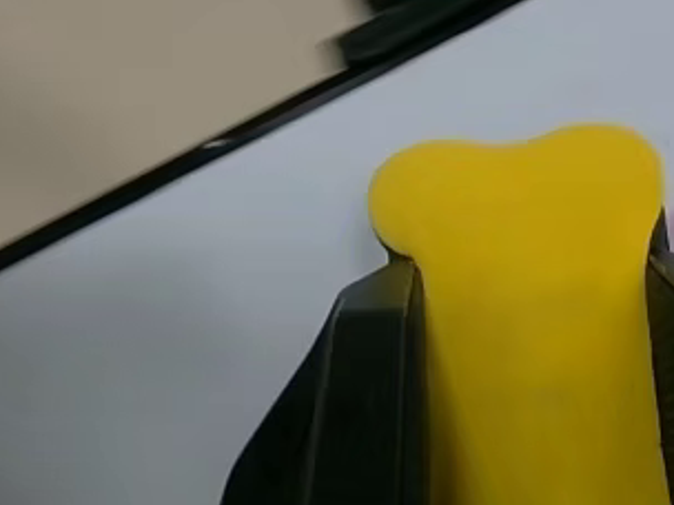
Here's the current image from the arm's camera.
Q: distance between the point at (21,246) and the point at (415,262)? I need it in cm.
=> Approx. 6.3 centimetres
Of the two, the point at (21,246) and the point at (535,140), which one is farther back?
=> The point at (21,246)
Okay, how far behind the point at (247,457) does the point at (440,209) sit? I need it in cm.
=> Approx. 3.9 centimetres
